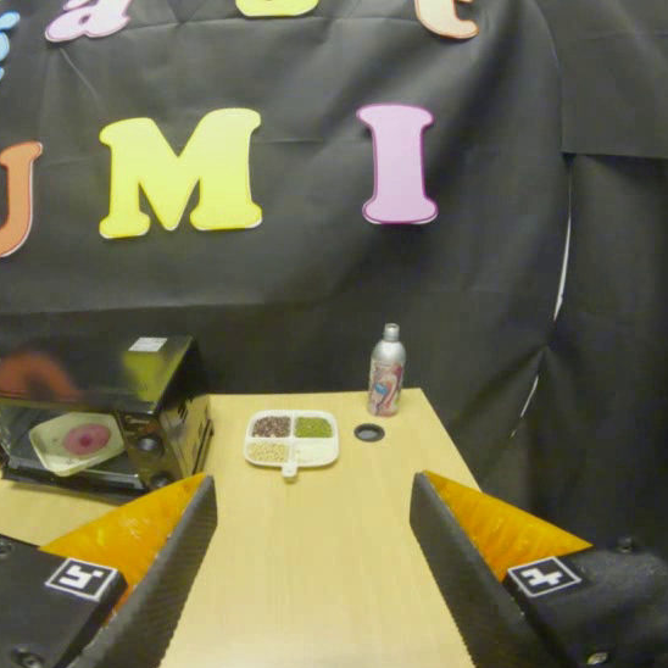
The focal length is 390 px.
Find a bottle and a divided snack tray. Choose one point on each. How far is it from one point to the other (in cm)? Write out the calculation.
Bottle: at (387, 360), depth ~ 68.5 cm
Divided snack tray: at (289, 451), depth ~ 60.6 cm
Gap in the image plane ~ 23.5 cm
Depth gap = 68.5 - 60.6 = 7.9 cm
Distance = sqrt(gap in the image plane**2 + depth gap**2) = sqrt(23.5**2 + 7.9**2) = 24.8 cm
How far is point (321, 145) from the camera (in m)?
0.742
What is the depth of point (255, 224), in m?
0.793
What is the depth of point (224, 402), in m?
0.779
